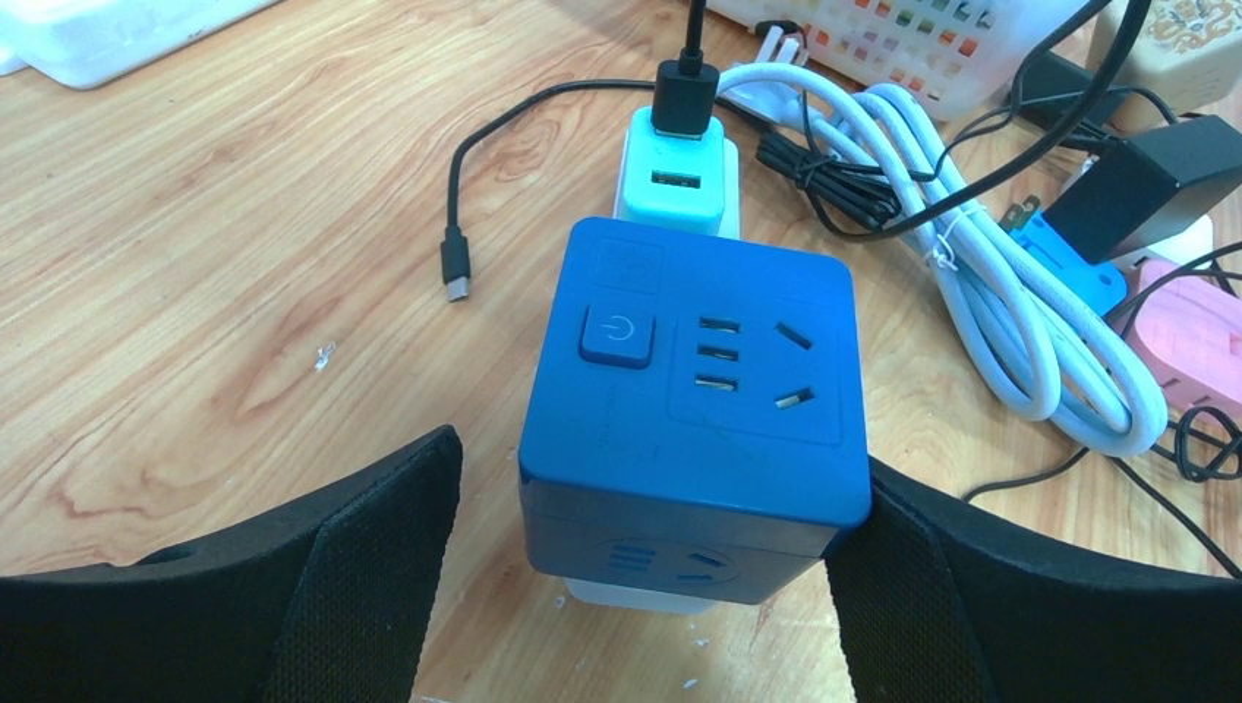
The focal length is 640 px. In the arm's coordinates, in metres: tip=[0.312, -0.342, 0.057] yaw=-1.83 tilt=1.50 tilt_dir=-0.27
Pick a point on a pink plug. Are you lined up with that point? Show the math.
Pink plug: pixel (1184, 340)
Where the gripper would land if lowered straight down: (629, 436)
Offset right in the image ≈ 0.229 m
Offset up in the image ≈ 0.085 m
Image right, in the arm's axes = (cos(yaw), sin(yaw)) = (cos(-1.83), sin(-1.83)) = (-0.256, -0.967)
Image up, in the arm's axes = (-sin(yaw), cos(yaw)) = (0.967, -0.256)
Move = offset right · image right + offset up · image up = 0.229 · (-0.256, -0.967) + 0.085 · (0.967, -0.256) = (0.024, -0.243) m
Goal = tip + move = (0.312, -0.342) + (0.024, -0.243) = (0.336, -0.585) m
Length of the move = √(0.024² + (-0.243)²) = 0.244 m
Lined up (within 0.02 m)? 0.244 ≥ 0.02, so no
